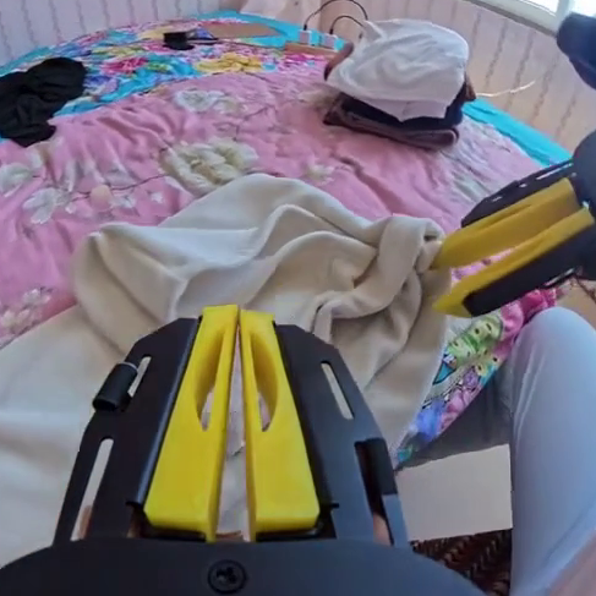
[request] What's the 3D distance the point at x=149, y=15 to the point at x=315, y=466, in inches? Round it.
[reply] 92 in
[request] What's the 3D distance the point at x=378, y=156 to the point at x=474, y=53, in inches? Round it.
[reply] 54 in
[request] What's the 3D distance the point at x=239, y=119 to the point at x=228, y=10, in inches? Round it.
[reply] 70 in
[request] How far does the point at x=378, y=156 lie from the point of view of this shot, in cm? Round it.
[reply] 65 cm
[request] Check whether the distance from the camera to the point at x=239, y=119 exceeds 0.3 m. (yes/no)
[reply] Yes
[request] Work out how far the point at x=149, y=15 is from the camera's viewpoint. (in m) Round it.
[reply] 1.47 m
